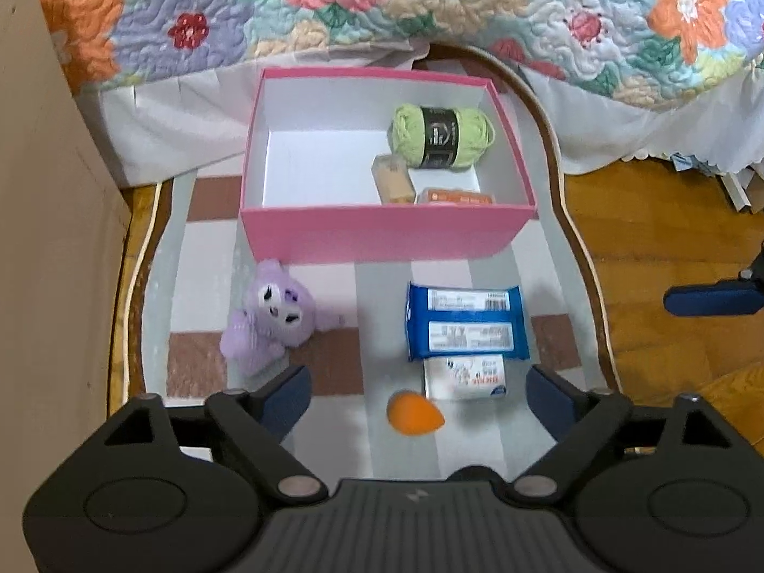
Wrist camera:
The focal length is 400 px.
Operator: To guide a person at the camera from the small white pack at (464, 378) to the purple plush toy, do I say go left or right?
Robot: Left.
Operator: A caption banner slides in from one edge of the photo. From which edge, top or bottom, must it come to cover the small white pack at (464, 378) before the green yarn ball?
Robot: Bottom.
Operator: To grab the small white pack at (464, 378) from the side while staying clear of the purple plush toy, approach from its left or right side, camera's view?
Robot: Right.
